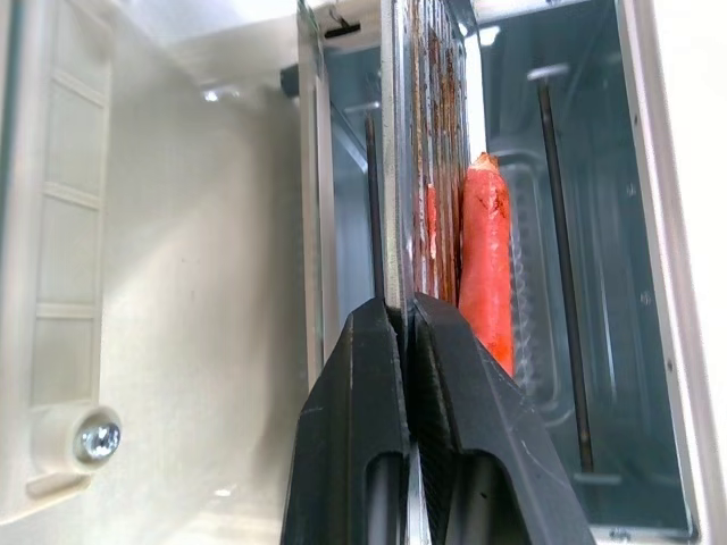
**Work out how far the spot at column 432, row 513 is from the camera's viewpoint. Answer in a sentence.**
The distance from the camera to the spot at column 432, row 513 is 66 mm.

**How far apart are the spot at column 243, row 262 and the spot at column 190, row 84 in real space, point to point? Answer in a sentence.**
The vector from the spot at column 243, row 262 to the spot at column 190, row 84 has a length of 100 mm.

**Q: distance between the spot at column 478, row 246 and the spot at column 474, row 263? Answer in a sentence.**
Going straight from the spot at column 478, row 246 to the spot at column 474, row 263 covers 6 mm.

**Is the spot at column 474, row 263 nearer the camera than the spot at column 255, row 467, or is it the reverse? Answer in a sentence.**
Of the two, the spot at column 474, row 263 and the spot at column 255, row 467, the one nearest the camera is the spot at column 474, row 263.

**How far is the spot at column 240, row 345 from me, looking through this camera? Answer in a sentence.**
The range from the camera to the spot at column 240, row 345 is 240 mm.

**Could you estimate how far the spot at column 478, row 246 is from the camera? Answer in a sentence.**
The picture puts the spot at column 478, row 246 at a depth of 142 mm.

**So how far away from us is the spot at column 190, row 84 in this picture? Answer in a sentence.**
The picture puts the spot at column 190, row 84 at a depth of 238 mm.

